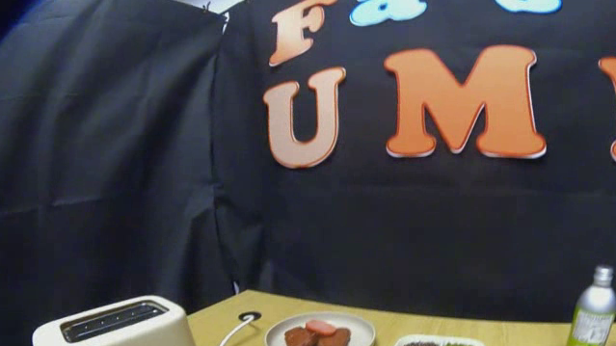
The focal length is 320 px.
How far is the green bottle located at (x=591, y=325) from where the picture was taken in cm? A rough figure will do. Tell me briefly.
=> Its depth is about 24 cm.
Depth estimate for the grey plate located at (x=364, y=333), please. Answer in cm. A rough figure will do. Tell me briefly.
=> About 51 cm.
The grey plate located at (x=364, y=333) and the green bottle located at (x=591, y=325): distance in cm? A rough figure will do. Tell me briefly.
=> Looks like 40 cm.
Which object has the greater depth, the spot at (x=401, y=19) or the spot at (x=119, y=182)? Tell me briefly.
=> The spot at (x=119, y=182) is deeper.
Of the spot at (x=569, y=217) and the spot at (x=342, y=147), which is a longer way from the camera? Tell me briefly.
=> It would be the spot at (x=342, y=147).
Distance of the spot at (x=492, y=325) from the lens in cm? A rough figure will do. Tell me briefly.
=> 49 cm, roughly.
